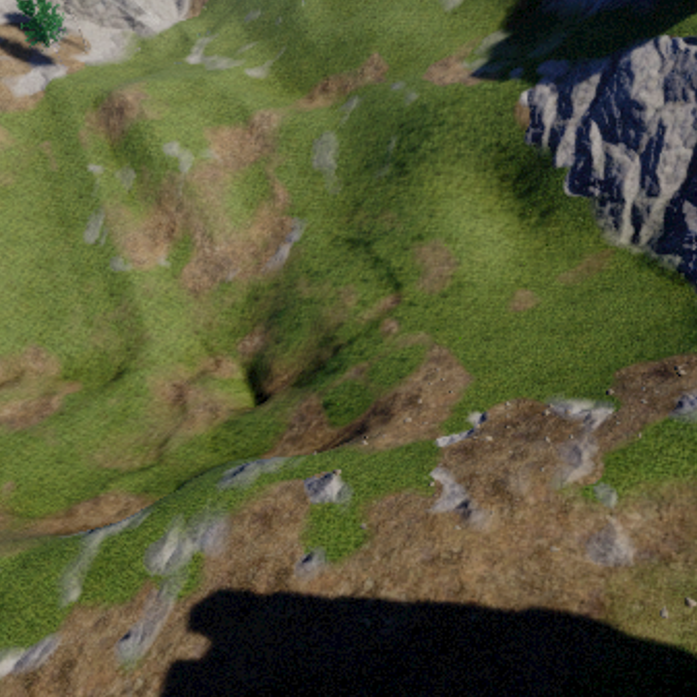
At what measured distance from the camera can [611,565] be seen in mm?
21099

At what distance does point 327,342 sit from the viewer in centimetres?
4011

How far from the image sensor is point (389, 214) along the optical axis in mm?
45071

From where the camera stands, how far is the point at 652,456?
78.8 ft

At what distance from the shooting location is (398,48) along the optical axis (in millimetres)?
54714

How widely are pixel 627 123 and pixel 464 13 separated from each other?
2117 cm

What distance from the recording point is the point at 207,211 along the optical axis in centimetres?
4960

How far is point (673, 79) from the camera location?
128 feet

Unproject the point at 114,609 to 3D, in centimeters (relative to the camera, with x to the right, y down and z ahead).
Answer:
(-882, 978, 2366)

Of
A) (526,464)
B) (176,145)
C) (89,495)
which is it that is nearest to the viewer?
(526,464)

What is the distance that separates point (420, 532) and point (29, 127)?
51303 mm

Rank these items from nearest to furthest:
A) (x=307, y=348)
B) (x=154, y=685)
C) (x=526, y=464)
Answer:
(x=154, y=685), (x=526, y=464), (x=307, y=348)

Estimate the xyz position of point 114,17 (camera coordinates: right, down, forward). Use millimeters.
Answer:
(-24318, -34136, 65597)

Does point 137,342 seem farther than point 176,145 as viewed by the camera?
No

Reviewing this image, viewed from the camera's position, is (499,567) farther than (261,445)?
No

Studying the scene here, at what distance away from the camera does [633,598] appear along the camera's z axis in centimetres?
2012

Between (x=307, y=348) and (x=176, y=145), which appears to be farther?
(x=176, y=145)

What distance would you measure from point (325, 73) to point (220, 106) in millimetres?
9503

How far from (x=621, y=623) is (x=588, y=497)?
14.8 ft

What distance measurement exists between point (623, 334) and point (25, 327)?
37.9 meters

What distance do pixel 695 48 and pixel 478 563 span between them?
31307 mm

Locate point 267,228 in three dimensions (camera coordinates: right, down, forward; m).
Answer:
(-6.31, -8.96, 49.23)

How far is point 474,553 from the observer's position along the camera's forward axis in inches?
882
